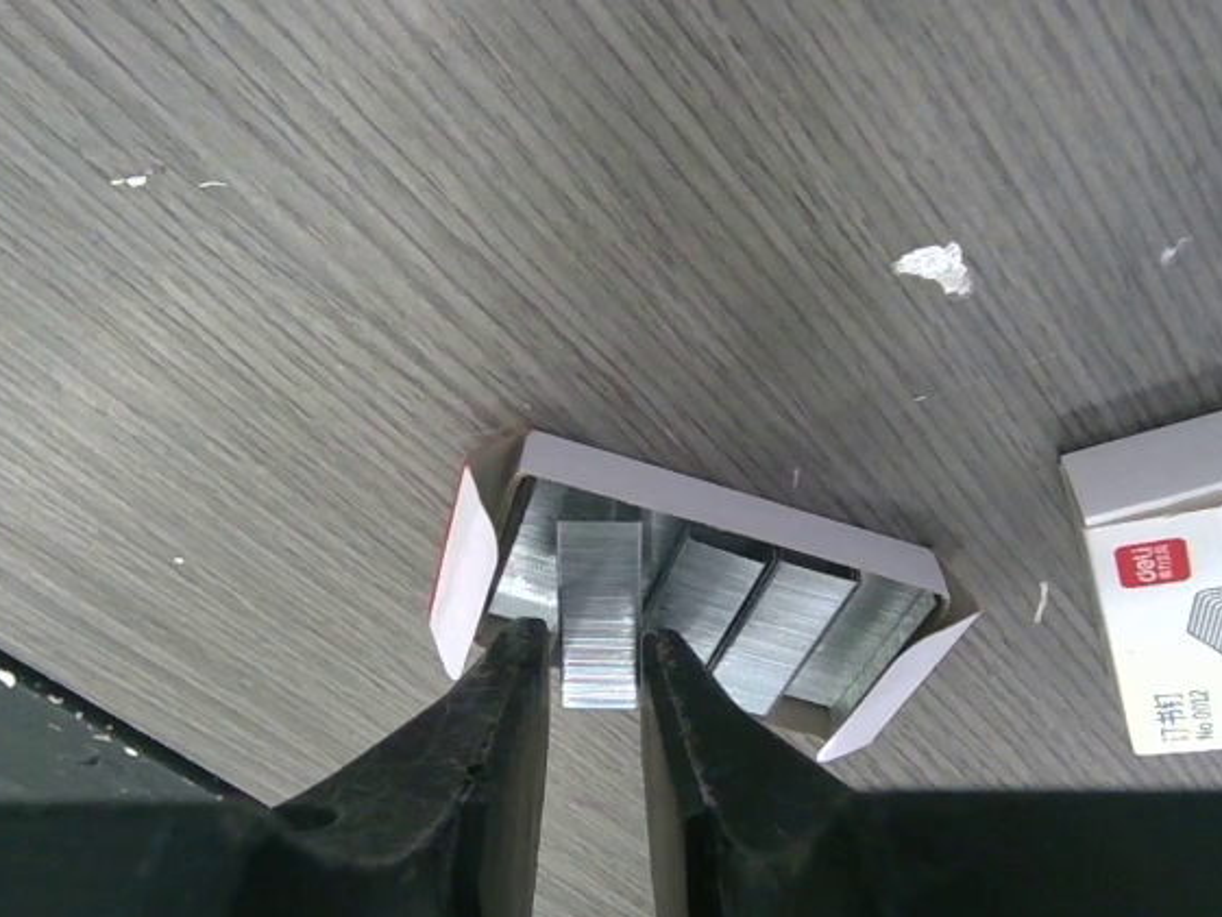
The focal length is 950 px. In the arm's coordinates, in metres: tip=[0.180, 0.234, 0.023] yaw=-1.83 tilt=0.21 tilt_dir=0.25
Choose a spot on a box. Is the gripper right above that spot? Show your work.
Box: pixel (1207, 495)
Going straight down, the gripper lands at: (590, 648)
Offset right in the picture ~ 0.079 m
Offset up in the picture ~ 0.038 m
Picture right, in the arm's axes = (cos(yaw), sin(yaw)) = (cos(-1.83), sin(-1.83)) = (-0.256, -0.967)
Picture up, in the arm's axes = (-sin(yaw), cos(yaw)) = (0.967, -0.256)
Move = offset right * picture right + offset up * picture up = 0.079 * (-0.256, -0.967) + 0.038 * (0.967, -0.256) = (0.017, -0.086) m
Goal = tip + move = (0.180, 0.234) + (0.017, -0.086) = (0.197, 0.148) m
Length of the move = sqrt(0.017**2 + (-0.086)**2) = 0.088 m
Lined up (within 0.02 m)? 0.088 >= 0.02, so no
